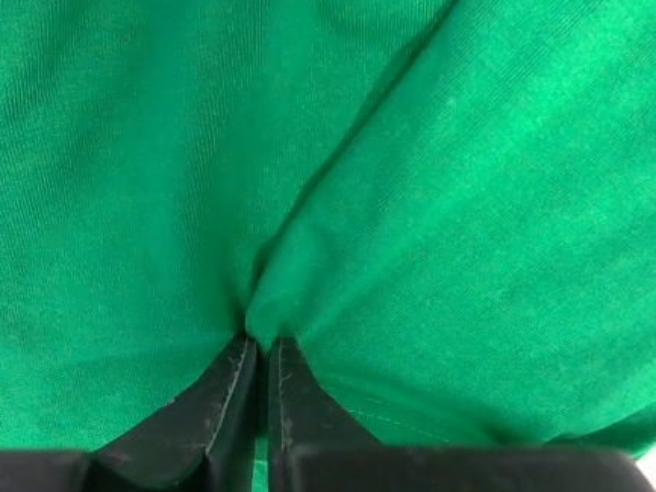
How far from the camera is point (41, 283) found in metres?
0.127

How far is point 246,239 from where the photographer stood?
0.440 feet

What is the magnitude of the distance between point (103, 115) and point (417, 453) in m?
0.105

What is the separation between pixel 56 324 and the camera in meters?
0.132

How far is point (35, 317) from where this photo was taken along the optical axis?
5.11 inches

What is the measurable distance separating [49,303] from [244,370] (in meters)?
0.049

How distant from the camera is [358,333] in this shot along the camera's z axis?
5.67 inches

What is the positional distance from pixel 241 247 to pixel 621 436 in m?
0.122

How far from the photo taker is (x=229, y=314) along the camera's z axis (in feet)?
0.457

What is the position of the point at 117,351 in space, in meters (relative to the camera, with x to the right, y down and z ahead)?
(-0.050, 0.025, 0.137)

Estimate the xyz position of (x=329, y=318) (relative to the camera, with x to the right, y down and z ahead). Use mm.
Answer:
(0, 17, 141)

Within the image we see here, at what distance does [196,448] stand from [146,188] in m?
0.066

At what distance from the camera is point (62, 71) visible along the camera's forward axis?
11.3cm

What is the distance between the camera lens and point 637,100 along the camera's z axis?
0.132 m

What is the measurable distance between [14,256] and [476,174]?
4.04 inches

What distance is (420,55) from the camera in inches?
4.93

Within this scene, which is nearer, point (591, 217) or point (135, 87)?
point (135, 87)

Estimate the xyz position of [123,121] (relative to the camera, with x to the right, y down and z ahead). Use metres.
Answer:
(-0.042, -0.025, 0.120)

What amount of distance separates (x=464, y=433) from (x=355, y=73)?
0.099 metres

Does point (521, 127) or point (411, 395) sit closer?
point (521, 127)
